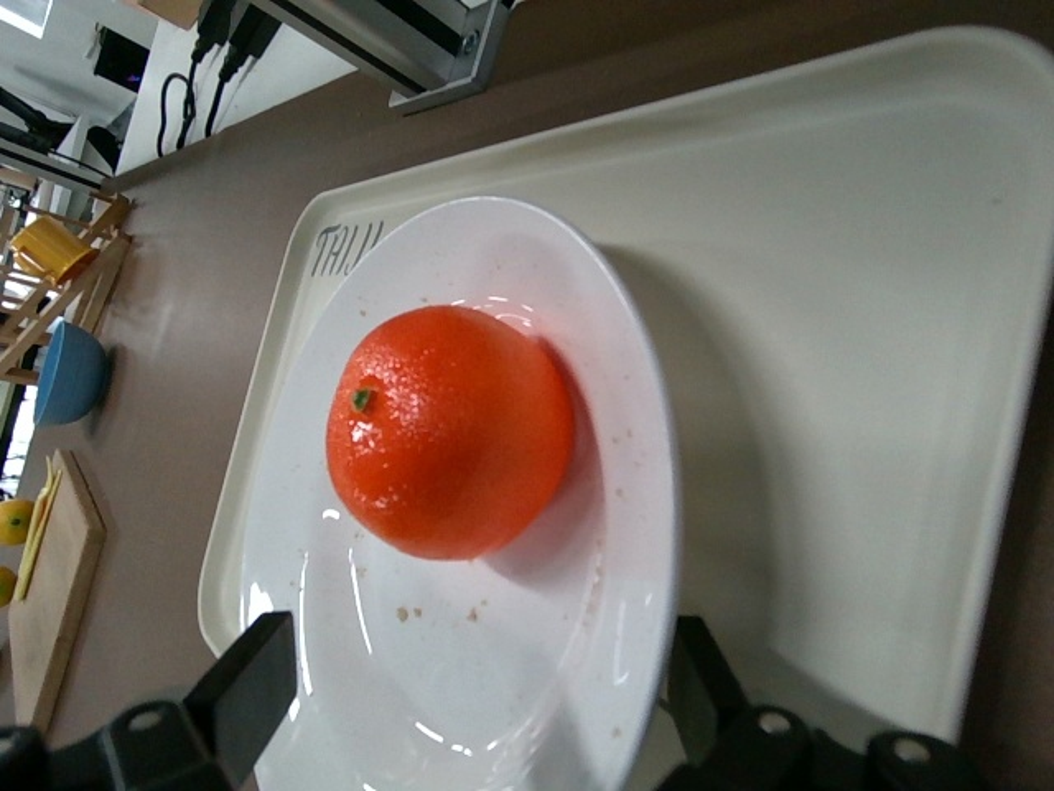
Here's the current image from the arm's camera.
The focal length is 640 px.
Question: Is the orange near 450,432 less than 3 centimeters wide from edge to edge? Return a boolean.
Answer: False

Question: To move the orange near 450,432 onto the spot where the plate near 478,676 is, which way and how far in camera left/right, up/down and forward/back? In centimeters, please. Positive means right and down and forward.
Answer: [0.3, 8.0, 4.2]

